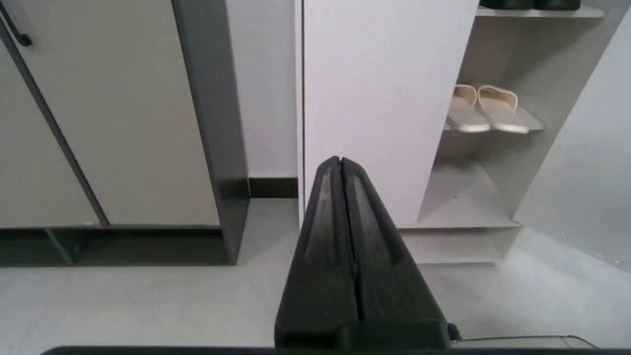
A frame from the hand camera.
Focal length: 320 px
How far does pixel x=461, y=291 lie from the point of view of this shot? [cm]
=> 76.1
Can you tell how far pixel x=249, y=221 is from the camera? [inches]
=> 34.9
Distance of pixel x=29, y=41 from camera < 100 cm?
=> yes
